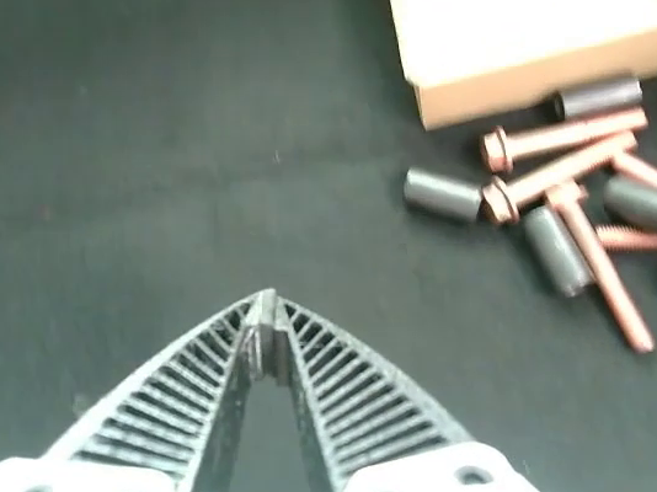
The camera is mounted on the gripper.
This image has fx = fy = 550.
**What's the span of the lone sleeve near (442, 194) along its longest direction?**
around 3.5 centimeters

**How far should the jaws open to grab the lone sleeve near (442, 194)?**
1.8 centimeters, roughly.

